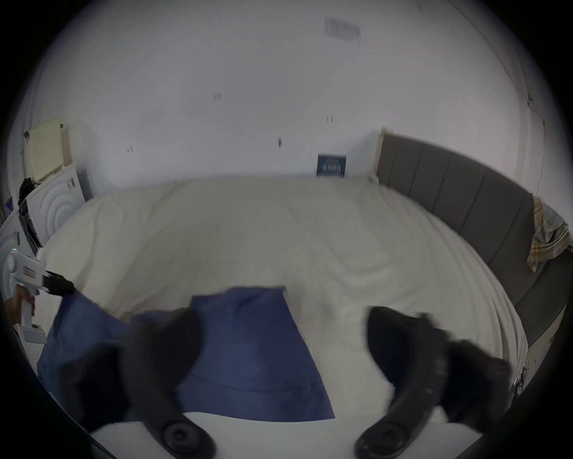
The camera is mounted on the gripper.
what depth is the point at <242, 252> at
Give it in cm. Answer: 36.1
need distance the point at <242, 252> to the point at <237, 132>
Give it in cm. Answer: 71.8
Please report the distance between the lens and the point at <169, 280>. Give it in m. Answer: 0.280
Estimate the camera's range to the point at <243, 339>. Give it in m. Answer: 0.202
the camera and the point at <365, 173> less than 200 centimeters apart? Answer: Yes.
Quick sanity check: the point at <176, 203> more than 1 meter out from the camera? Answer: No.
